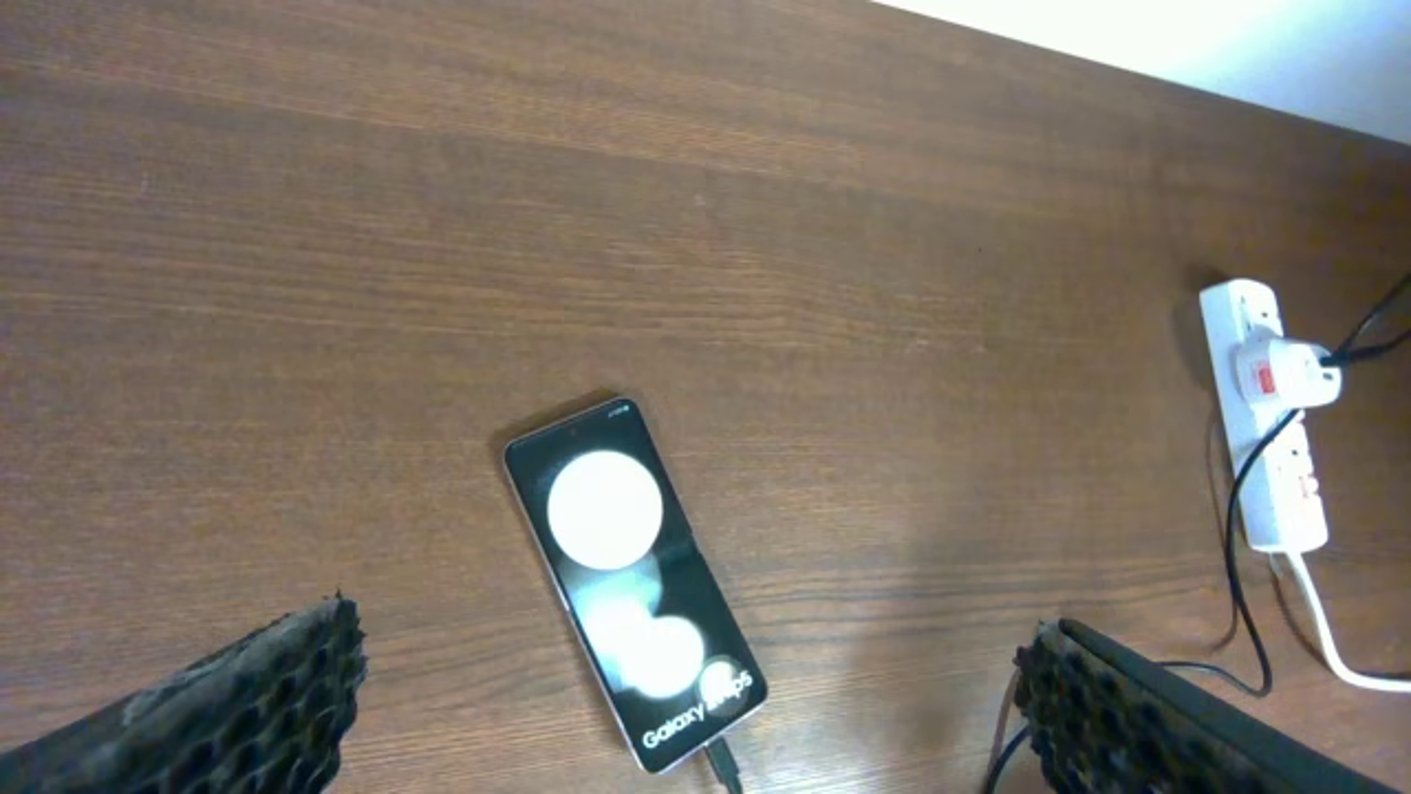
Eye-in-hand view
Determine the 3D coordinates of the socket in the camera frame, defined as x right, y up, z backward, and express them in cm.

(41.7, -7.7, -51.4)

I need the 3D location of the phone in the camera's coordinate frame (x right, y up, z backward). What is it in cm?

(-3.2, -9.2, -34.1)

